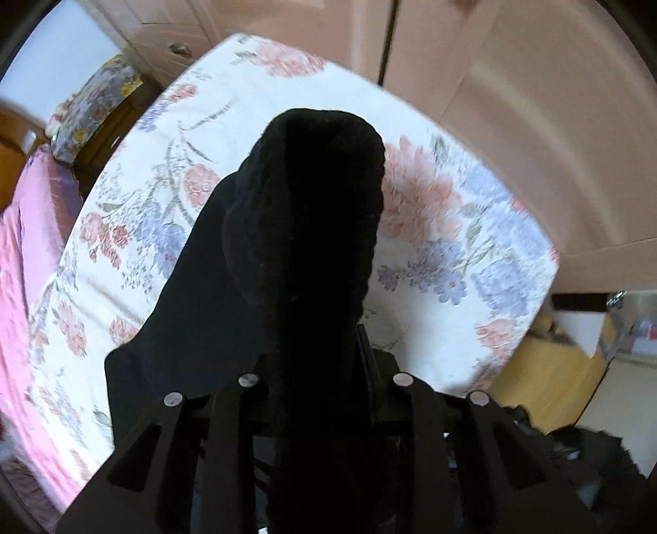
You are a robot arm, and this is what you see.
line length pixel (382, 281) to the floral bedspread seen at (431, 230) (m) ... 0.072
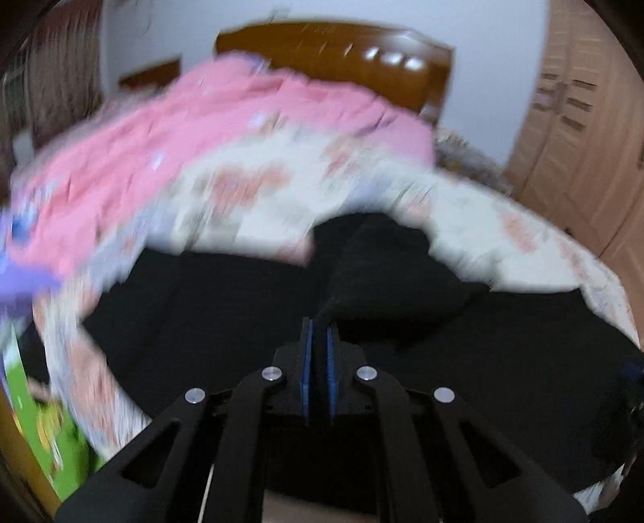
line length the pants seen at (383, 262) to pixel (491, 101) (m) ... 1.795
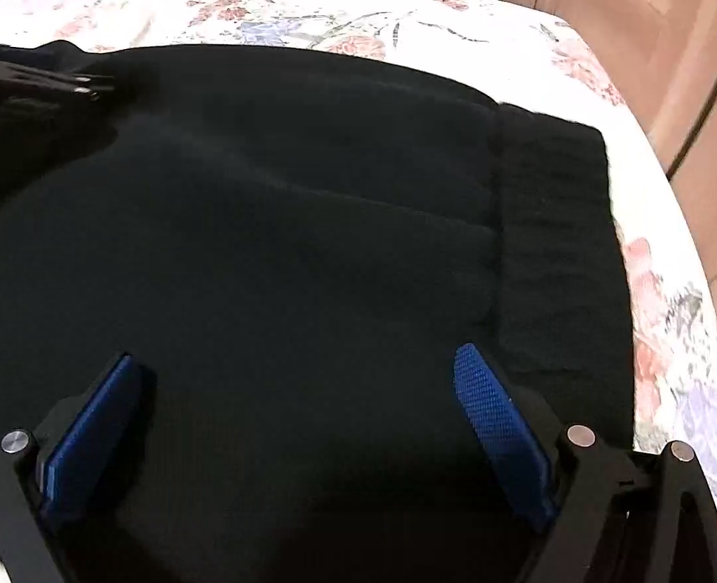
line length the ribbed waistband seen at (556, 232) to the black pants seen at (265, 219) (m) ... 0.104
